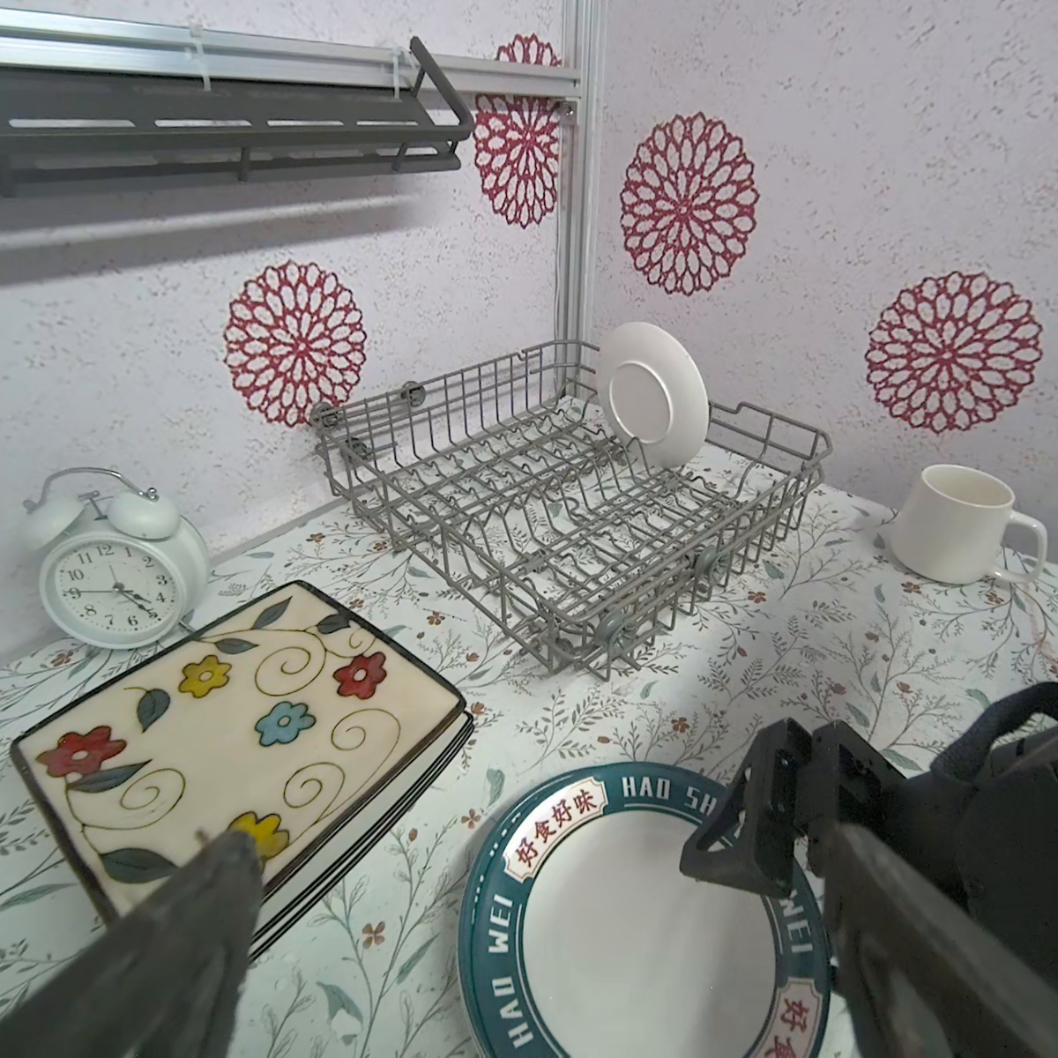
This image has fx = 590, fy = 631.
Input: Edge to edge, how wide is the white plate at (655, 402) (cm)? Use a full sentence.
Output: The width of the white plate at (655, 402) is 12.6cm.
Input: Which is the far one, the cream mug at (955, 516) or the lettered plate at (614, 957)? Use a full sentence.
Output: Comparing the lettered plate at (614, 957) and the cream mug at (955, 516), the more distant object is the cream mug.
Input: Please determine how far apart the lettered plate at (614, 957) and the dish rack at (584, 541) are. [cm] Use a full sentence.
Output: The distance of the lettered plate at (614, 957) from the dish rack at (584, 541) is about 38.7cm.
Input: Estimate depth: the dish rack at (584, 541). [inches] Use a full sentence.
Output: Along the camera's viewing axis, the dish rack at (584, 541) is 25.8in out.
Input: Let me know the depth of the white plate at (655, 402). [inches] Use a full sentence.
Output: The camera sees the white plate at (655, 402) at a depth of 27.8in.
